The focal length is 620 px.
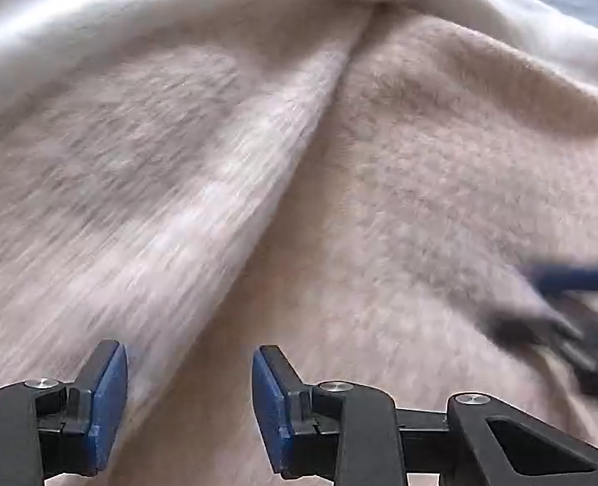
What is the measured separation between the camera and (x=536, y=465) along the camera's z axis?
0.300ft

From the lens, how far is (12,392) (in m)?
0.10

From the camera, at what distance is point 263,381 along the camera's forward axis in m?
0.13

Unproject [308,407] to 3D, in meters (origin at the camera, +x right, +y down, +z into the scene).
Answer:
(0.002, 0.031, 0.113)

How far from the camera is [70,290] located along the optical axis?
15.2cm

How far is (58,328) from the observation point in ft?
0.48

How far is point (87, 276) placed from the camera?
155 millimetres

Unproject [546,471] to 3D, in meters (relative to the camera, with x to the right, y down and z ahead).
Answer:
(0.041, 0.037, 0.090)

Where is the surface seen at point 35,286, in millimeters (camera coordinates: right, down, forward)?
(-68, 12, 150)

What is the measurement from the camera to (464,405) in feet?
0.34

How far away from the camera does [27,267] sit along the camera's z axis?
0.15 m

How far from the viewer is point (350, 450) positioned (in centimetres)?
9.0
